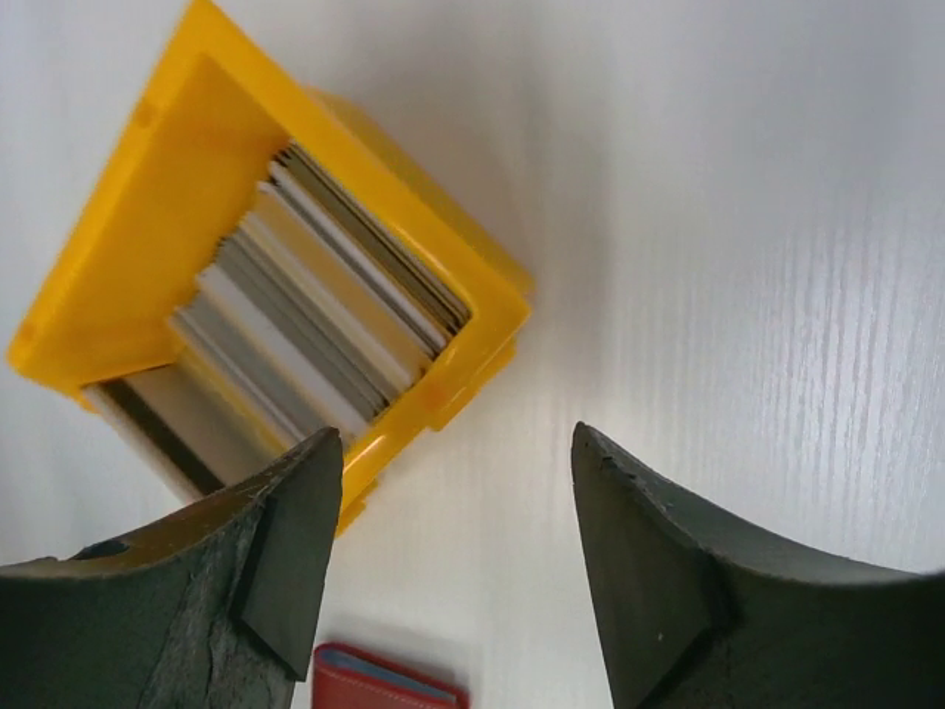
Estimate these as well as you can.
The camera's distance to the yellow bin at <164, 207> comes out to 0.186 m.
Counting only the direction the gripper points, the cards at <318, 316> are ahead of the jaw tips by 0.062 m.
To reach the yellow bin at <164, 207>, the hand has to go left.
The left/right gap between the gripper fingers and the cards at <318, 316> measures 0.050 m to the left.
